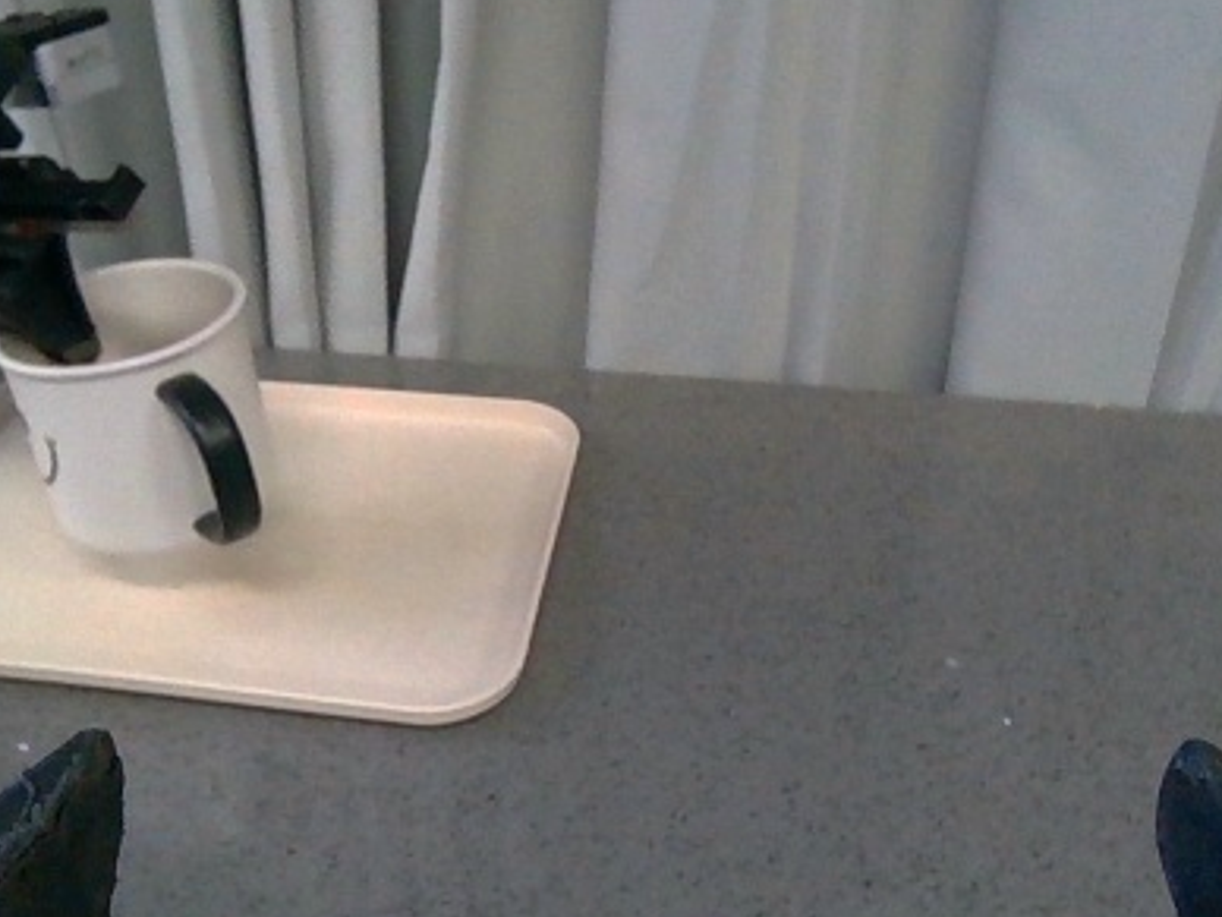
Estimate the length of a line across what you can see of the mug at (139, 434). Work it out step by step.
Real size: about 11.7 cm
Edge pixels: (105, 270), (166, 557)
Size in the image = sqrt((166 - 105)^2 + (557 - 270)^2) = 293 px
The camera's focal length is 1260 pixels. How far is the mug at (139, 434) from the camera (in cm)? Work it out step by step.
Depth = focal length * real size / size in the image = 1260 * 11.7 / 293 = 50.3 cm
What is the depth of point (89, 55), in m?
0.429
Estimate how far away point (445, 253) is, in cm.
66.0
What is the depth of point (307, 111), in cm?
63.1
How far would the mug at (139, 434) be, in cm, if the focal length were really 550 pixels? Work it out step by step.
Depth = focal length * real size / size in the image = 550 * 11.7 / 293 = 22.0 cm
